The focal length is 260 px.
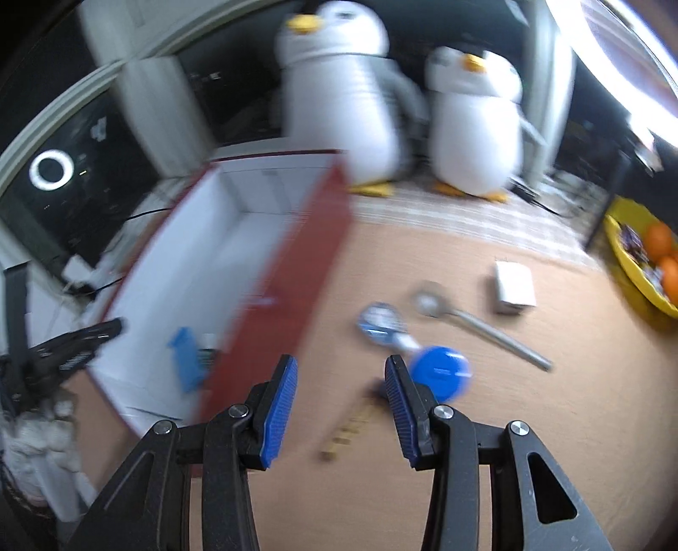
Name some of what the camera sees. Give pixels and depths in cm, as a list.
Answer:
- counter (523, 445): 5.4 cm

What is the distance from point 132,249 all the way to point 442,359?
0.583 m

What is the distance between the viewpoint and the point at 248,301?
0.526ft

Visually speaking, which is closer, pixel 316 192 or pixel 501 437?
pixel 501 437

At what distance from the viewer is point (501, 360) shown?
0.207m

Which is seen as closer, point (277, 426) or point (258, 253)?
point (277, 426)

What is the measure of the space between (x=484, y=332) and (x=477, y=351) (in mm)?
22

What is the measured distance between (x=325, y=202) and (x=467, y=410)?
0.224m

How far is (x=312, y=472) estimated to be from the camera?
189 millimetres

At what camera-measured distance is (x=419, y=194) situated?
1.102 feet

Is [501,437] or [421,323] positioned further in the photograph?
[421,323]

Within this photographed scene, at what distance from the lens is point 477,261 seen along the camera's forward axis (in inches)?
10.43

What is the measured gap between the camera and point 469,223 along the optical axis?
296 mm

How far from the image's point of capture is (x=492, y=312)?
232 millimetres

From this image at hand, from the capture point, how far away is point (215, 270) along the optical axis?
32.3 cm

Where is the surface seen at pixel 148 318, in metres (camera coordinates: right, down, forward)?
(-0.233, 0.028, 0.255)

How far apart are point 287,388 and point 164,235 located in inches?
10.48

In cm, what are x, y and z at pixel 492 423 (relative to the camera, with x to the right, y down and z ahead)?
(13.3, 11.2, 18.1)
